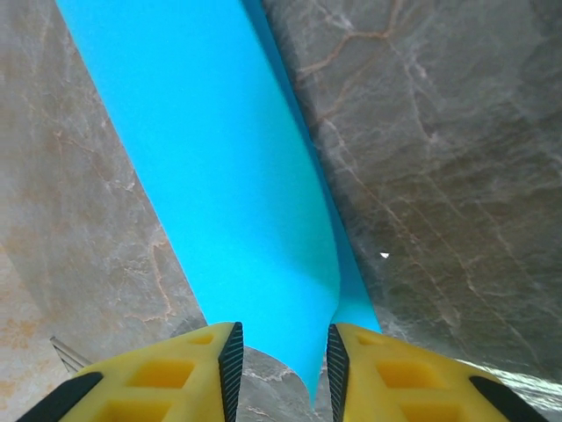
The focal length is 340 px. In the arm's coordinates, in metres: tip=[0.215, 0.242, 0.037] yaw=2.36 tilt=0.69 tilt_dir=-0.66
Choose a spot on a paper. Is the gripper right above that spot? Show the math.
Paper: pixel (209, 125)
Where the gripper would land: (331, 291)
Gap right in the image ≈ -0.049 m
Gap up in the image ≈ 0.044 m
Image right, in the arm's axes = (cos(yaw), sin(yaw)) = (cos(2.36), sin(2.36)) = (-0.710, 0.704)
Image up, in the arm's axes = (-sin(yaw), cos(yaw)) = (-0.704, -0.710)
Move = gap right × image right + gap up × image up = -0.049 × (-0.710, 0.704) + 0.044 × (-0.704, -0.710) = (0.004, -0.066) m
Target = tip + move = (0.215, 0.242) + (0.004, -0.066) = (0.219, 0.176) m
Length of the move = √(0.004² + (-0.066)²) = 0.066 m
Lined up (within 0.02 m)? 0.066 ≥ 0.02, so no
